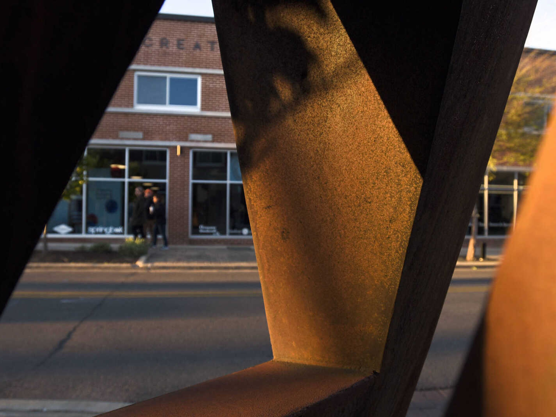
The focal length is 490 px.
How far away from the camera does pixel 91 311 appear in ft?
25.9

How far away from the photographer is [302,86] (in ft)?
6.15

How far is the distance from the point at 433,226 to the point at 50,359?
5179mm

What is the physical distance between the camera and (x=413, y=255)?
173cm

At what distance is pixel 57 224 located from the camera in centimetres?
1843

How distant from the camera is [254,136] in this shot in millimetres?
1961

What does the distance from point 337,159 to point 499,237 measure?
72.8 feet

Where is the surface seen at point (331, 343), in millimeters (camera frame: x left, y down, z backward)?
(-202, 513, -1854)

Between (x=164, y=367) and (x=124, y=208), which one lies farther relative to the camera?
(x=124, y=208)

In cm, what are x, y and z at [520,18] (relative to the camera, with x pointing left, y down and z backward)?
(-88, -69, -176)

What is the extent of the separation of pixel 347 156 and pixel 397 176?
0.67ft

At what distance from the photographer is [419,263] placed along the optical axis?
5.84 ft

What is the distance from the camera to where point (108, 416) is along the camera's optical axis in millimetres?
1407

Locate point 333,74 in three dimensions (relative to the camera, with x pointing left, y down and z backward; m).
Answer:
(-0.21, -0.50, -1.81)

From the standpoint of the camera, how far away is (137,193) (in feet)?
54.0

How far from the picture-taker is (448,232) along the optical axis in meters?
1.92

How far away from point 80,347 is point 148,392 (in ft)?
6.09

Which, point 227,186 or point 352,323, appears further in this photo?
point 227,186

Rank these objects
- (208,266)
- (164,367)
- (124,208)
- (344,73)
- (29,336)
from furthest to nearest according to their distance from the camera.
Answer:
1. (124,208)
2. (208,266)
3. (29,336)
4. (164,367)
5. (344,73)

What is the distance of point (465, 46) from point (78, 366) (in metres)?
5.15

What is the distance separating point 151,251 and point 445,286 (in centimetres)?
1550

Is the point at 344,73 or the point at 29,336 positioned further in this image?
the point at 29,336

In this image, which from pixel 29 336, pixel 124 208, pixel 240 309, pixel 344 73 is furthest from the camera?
pixel 124 208
